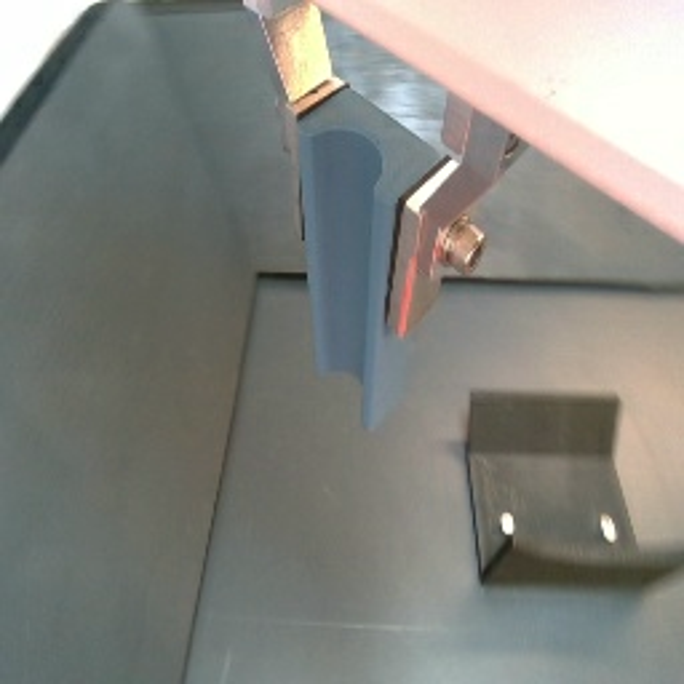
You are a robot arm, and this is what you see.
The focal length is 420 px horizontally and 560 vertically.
How far back from the lens is the spot at [346, 362]?
=> 0.198 metres.
Work out how far the spot at [196, 613] is from the spot at [442, 423].
=> 0.227 metres.
Work out how far the spot at [442, 423] is from the camera's viewpoint.
=> 0.368 metres.
Could you estimate how far the spot at [618, 359] is from the camera?
=> 0.393 metres.
How far does the camera sit from the spot at [196, 613]?
=> 0.304 metres.
